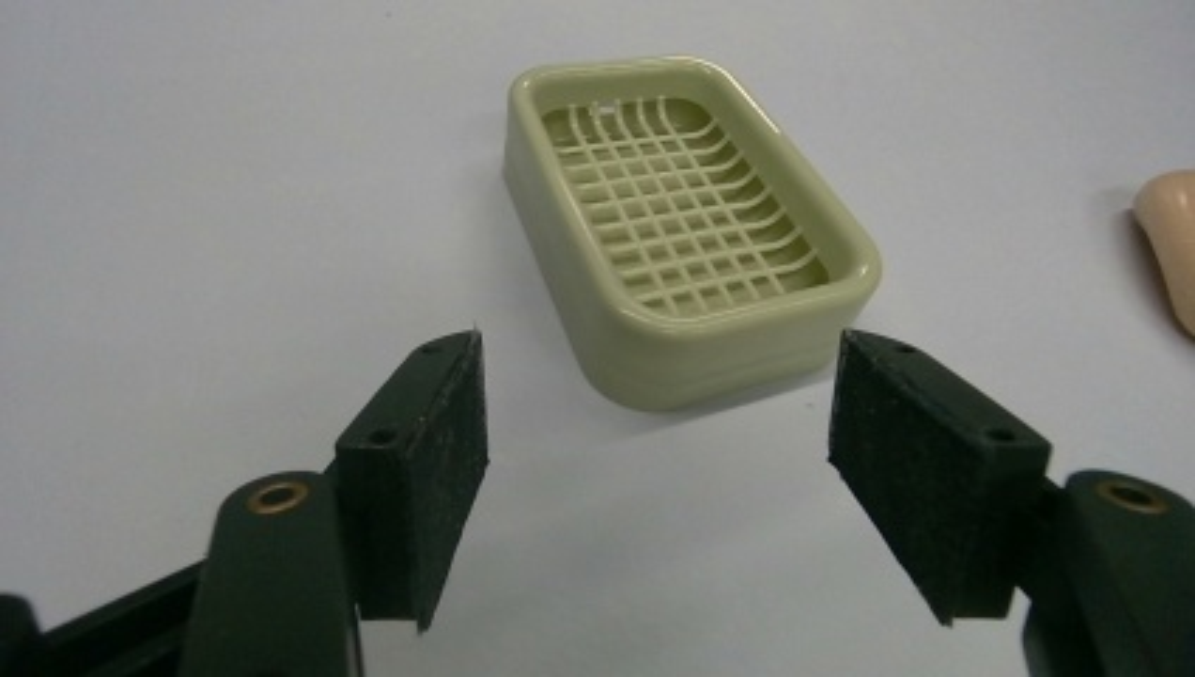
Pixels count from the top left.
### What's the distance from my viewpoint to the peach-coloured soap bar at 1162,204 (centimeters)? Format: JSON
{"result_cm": 22.9}

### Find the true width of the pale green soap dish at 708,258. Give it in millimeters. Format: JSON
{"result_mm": 90}

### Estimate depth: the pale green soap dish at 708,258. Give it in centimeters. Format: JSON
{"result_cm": 18.5}

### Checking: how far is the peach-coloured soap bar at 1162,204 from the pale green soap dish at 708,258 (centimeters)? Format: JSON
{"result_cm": 18.6}

